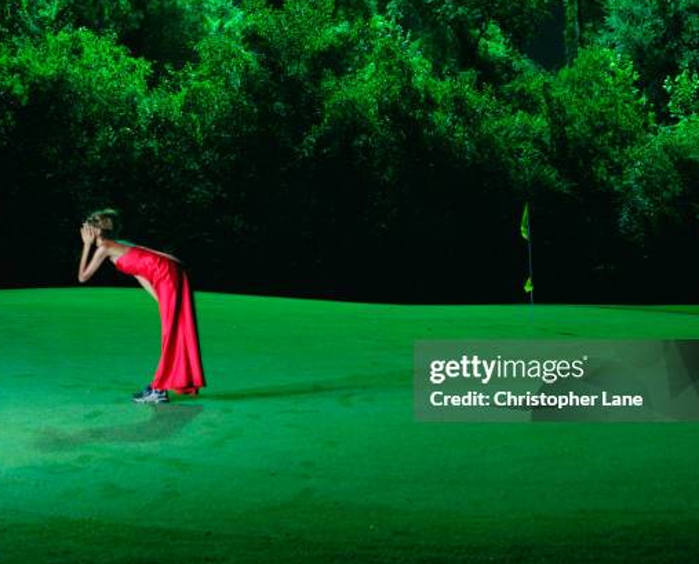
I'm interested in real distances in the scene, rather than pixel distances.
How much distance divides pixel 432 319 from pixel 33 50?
52.9 feet

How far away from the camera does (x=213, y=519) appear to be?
6837 mm

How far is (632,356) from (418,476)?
517cm

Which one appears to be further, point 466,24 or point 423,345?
point 466,24

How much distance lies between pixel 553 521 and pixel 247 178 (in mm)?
25701

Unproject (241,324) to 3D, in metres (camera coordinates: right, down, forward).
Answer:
(-1.55, 0.62, 18.17)

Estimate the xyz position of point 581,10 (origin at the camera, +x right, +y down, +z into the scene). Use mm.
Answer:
(9910, -11621, 53871)

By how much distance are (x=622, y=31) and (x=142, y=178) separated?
83.2 ft

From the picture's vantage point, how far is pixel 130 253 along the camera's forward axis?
402 inches

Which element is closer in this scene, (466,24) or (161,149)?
(161,149)

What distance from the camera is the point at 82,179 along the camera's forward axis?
1209 inches

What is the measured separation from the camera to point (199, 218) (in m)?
31.6

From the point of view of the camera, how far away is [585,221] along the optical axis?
1342 inches

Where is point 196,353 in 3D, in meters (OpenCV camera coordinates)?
(-1.31, 0.61, 10.79)

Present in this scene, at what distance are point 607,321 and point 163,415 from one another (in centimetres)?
1118

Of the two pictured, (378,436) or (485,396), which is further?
(485,396)

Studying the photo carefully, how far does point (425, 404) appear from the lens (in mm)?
11231

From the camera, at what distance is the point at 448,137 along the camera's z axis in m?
33.0

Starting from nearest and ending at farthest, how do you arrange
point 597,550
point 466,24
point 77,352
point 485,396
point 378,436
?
point 597,550
point 378,436
point 485,396
point 77,352
point 466,24

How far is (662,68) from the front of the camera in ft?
166

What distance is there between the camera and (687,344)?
42.4ft

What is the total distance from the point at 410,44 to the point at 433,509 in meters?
40.3

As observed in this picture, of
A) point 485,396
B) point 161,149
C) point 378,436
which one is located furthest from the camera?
point 161,149
